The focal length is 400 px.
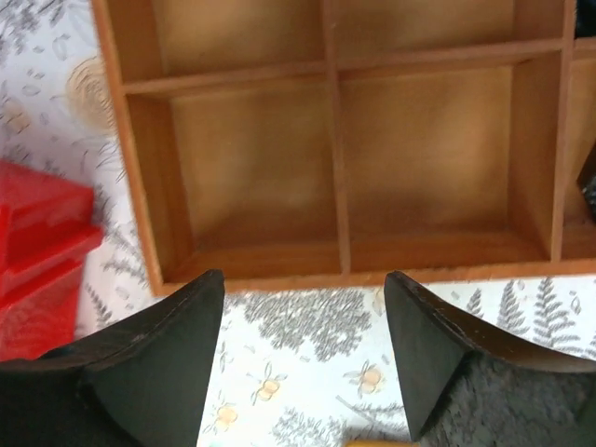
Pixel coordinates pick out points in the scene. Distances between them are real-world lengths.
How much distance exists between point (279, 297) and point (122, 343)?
0.152 meters

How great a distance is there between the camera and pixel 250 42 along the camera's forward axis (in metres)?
0.192

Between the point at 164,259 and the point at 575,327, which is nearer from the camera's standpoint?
the point at 164,259

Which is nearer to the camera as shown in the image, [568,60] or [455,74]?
[568,60]

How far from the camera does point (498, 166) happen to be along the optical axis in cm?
19.4

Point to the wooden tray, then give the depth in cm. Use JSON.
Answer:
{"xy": [279, 247], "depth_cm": 21.1}

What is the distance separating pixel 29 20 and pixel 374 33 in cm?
17.1

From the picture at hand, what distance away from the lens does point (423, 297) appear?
4.34 inches

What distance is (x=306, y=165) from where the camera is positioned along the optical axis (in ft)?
0.670

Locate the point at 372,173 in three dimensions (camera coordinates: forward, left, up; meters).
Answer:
(0.202, -0.038, 0.025)

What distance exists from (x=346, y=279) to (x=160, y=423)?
100 mm

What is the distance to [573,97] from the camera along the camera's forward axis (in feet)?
0.603

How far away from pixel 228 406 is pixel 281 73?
0.654ft

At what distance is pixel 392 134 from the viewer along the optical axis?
7.71 inches

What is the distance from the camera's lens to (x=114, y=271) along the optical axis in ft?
0.767

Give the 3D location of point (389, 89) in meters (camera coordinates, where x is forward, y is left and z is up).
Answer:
(0.191, -0.044, 0.063)

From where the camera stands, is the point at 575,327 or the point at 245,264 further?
the point at 575,327

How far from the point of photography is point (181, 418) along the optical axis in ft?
0.315
